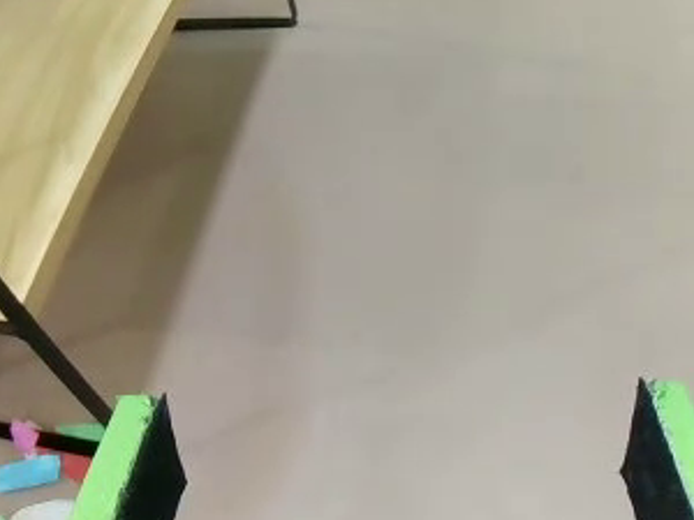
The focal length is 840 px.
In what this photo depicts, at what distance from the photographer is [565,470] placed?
17.33 inches

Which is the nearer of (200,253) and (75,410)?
(75,410)

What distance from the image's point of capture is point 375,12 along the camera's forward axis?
0.695 meters

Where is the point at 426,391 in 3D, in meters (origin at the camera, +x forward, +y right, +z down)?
(0.483, 0.046, 0.077)

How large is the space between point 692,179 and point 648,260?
0.076 m

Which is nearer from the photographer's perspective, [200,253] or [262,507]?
[262,507]

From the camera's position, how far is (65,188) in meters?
0.401

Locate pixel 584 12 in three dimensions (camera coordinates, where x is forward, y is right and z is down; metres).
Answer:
(0.651, 0.196, -0.201)

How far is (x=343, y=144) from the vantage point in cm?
60.8

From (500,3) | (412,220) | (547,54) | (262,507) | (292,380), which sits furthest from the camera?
(500,3)

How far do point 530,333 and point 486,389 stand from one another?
0.045 meters

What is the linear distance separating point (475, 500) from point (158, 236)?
0.948ft

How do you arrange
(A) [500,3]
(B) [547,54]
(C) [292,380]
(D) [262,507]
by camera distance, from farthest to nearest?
(A) [500,3]
(B) [547,54]
(C) [292,380]
(D) [262,507]

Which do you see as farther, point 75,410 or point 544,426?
point 75,410

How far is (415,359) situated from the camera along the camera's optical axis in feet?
1.630

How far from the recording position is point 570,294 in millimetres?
503

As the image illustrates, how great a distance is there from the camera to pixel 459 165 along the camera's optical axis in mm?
578

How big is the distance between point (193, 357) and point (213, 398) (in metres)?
0.034

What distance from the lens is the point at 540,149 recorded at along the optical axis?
0.575 metres

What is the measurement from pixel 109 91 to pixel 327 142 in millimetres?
209

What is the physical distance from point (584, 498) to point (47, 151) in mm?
337

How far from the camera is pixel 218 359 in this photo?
51.8 centimetres

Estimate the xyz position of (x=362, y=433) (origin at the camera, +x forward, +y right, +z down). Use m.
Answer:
(0.475, 0.008, 0.100)
